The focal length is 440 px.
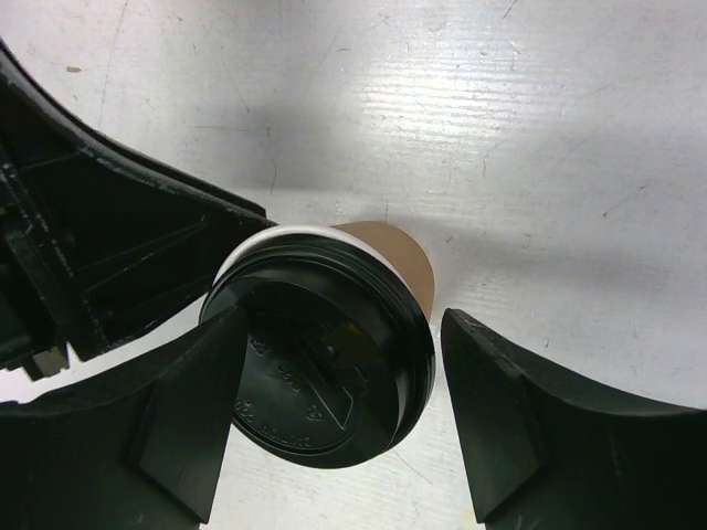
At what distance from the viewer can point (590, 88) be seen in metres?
0.185

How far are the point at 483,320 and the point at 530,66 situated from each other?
123 millimetres

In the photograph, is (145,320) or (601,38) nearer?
(145,320)

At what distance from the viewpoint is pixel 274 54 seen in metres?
0.230

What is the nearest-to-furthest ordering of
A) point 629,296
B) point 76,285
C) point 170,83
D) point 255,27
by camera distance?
1. point 76,285
2. point 629,296
3. point 255,27
4. point 170,83

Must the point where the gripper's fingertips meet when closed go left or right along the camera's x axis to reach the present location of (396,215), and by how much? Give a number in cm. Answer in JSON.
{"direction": "right", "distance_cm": 2.6}

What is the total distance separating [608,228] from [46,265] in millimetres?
218

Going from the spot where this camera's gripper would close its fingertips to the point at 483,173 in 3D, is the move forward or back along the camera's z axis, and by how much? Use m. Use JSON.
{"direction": "forward", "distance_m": 0.059}

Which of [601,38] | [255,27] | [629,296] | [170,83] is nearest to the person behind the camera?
[601,38]

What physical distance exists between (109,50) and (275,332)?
0.233 metres

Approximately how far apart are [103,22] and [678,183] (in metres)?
0.320

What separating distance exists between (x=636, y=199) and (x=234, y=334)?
0.178m

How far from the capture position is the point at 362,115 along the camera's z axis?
222 mm

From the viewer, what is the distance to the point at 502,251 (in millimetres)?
215

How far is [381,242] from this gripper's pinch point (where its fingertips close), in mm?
54

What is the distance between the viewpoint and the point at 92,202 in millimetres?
134

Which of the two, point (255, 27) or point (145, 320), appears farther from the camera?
point (255, 27)

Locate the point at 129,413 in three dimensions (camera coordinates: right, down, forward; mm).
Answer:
(-37, 25, 71)

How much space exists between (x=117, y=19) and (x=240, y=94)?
0.310 ft

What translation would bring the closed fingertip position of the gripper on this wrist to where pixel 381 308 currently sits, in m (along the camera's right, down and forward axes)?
(0.012, -0.005, -0.017)

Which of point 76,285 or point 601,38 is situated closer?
point 76,285

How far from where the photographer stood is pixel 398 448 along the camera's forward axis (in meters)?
0.265

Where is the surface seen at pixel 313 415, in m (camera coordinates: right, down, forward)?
(-0.013, 0.051, 0.146)

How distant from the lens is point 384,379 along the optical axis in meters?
0.131

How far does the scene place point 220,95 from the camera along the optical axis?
24.6 centimetres

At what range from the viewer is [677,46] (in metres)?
0.172

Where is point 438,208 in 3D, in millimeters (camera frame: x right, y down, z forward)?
(44, -28, 220)
